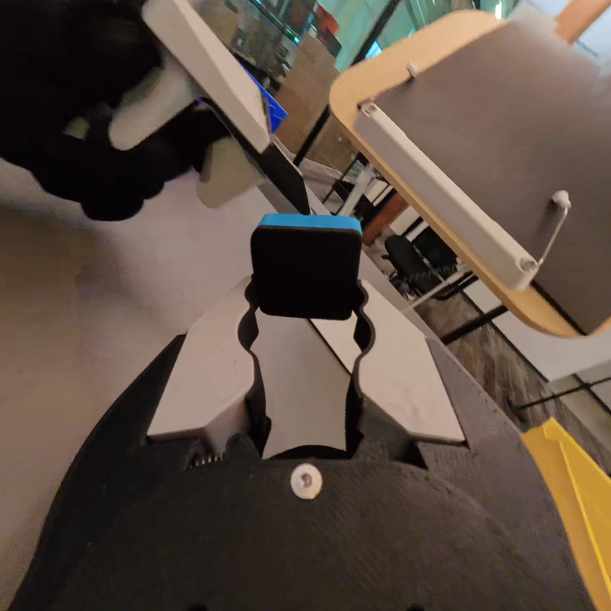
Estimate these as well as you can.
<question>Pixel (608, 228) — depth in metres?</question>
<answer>0.217</answer>
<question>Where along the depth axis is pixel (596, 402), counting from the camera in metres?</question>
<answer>3.846</answer>
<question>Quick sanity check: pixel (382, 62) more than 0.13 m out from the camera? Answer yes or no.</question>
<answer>yes</answer>
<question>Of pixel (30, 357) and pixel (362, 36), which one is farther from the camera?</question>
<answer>pixel (362, 36)</answer>
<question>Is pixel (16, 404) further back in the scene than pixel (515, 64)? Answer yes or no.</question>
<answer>no</answer>
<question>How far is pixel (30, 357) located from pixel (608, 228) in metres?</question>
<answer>0.420</answer>
